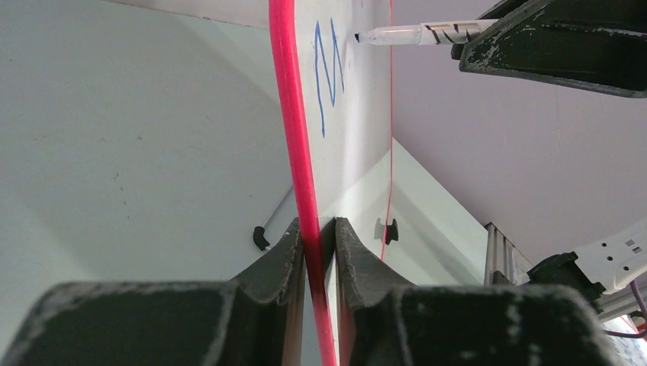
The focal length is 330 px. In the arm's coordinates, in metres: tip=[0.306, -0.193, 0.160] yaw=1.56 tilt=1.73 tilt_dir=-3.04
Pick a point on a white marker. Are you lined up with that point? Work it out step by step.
White marker: at (443, 32)
Spot straight below the gripper: (322, 225)
Error right in the image: about 0.011 m
Error up in the image: about 0.061 m
Image right, in the arm's axes = (cos(yaw), sin(yaw)) = (cos(1.56), sin(1.56)) = (0.011, 1.000)
Image up, in the arm's axes = (-sin(yaw), cos(yaw)) = (-1.000, 0.011)
Move = error right * image right + error up * image up = 0.011 * (0.011, 1.000) + 0.061 * (-1.000, 0.011) = (-0.061, 0.012) m
Goal = tip + move = (0.306, -0.193) + (-0.061, 0.012) = (0.245, -0.181) m
Distance to move = sqrt((-0.061)^2 + 0.012^2) = 0.062 m
Lined up (within 0.02 m)? 0.062 >= 0.02, so no
